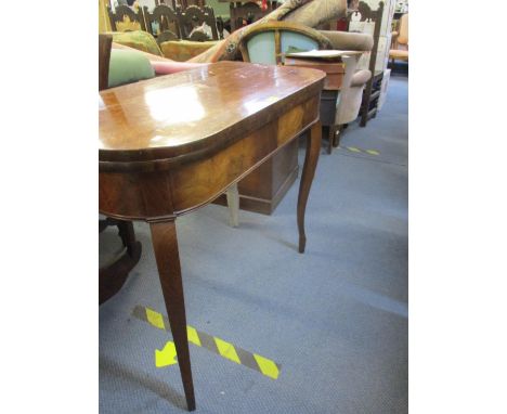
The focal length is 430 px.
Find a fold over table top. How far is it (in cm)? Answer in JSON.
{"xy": [196, 110], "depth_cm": 136.5}
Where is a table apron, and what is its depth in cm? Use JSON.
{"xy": [198, 172], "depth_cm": 122.3}
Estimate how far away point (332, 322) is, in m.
1.935
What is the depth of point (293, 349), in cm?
181.3
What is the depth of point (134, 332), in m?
1.897
